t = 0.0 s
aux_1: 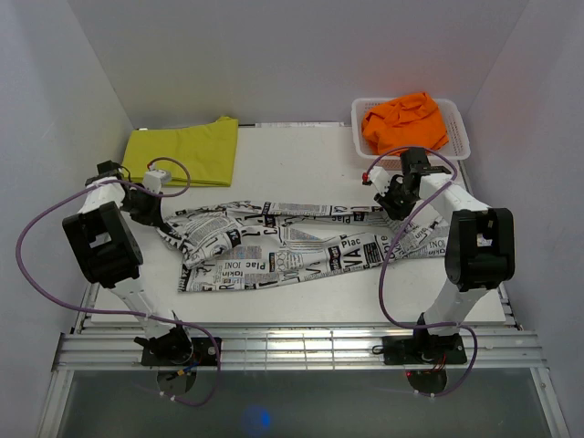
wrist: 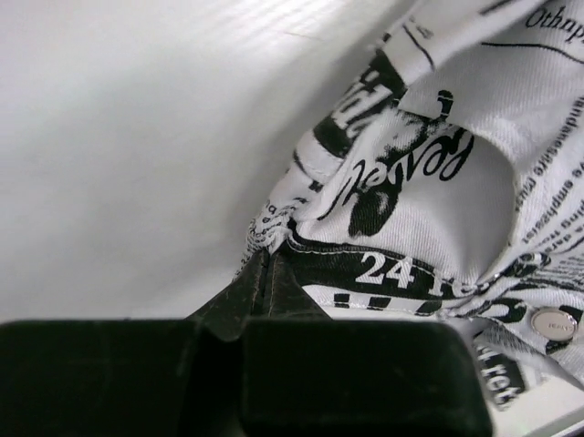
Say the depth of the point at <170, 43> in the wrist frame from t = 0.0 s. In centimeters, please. 13.6
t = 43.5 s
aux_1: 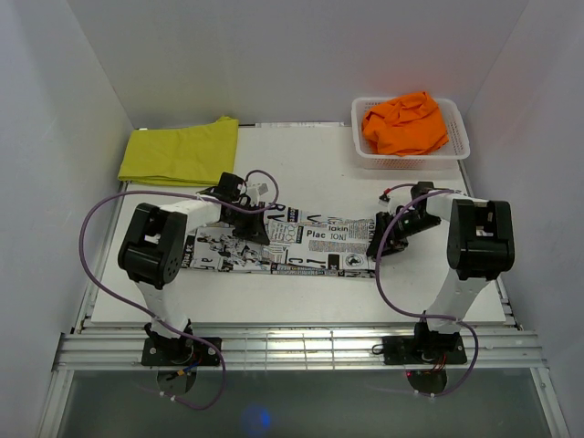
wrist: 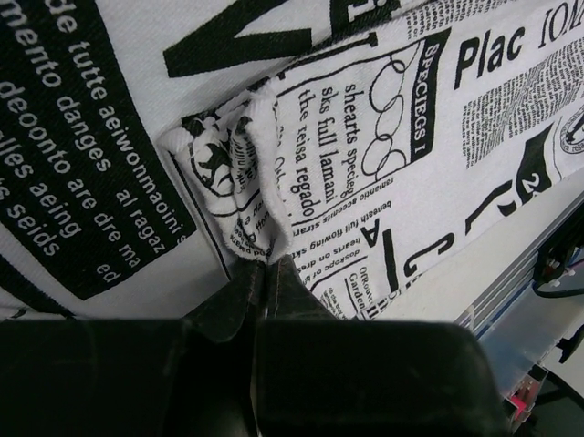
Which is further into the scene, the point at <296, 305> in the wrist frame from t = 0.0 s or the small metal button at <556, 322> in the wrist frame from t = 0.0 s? small metal button at <556, 322> in the wrist frame from t = 0.0 s
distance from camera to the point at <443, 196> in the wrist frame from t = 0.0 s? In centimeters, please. 16.1
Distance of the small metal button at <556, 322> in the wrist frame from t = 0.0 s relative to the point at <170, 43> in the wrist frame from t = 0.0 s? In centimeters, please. 23.4
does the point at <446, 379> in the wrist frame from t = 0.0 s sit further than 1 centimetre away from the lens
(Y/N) Y
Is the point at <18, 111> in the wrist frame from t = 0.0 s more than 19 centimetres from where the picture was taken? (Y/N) N
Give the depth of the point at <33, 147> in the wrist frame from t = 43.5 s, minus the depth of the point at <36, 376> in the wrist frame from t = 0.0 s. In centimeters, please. 5.9
